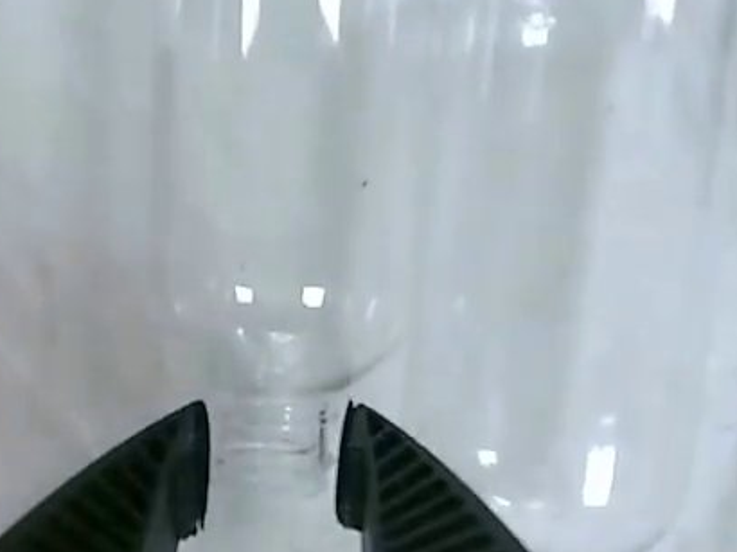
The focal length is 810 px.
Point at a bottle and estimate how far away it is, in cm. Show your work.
Position in the image: (561, 351)
Edge pixels: (433, 229), (711, 257)
Apparent size = √((711 − 433)² + (257 − 229)²) = 279 px
Actual size ≈ 5.0 cm
Distance from the camera = focal length × actual size / apparent size = 810 × 5.0 / 279 = 14.5 cm
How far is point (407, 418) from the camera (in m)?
0.153
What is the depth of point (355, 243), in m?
0.151
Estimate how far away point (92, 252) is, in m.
0.154
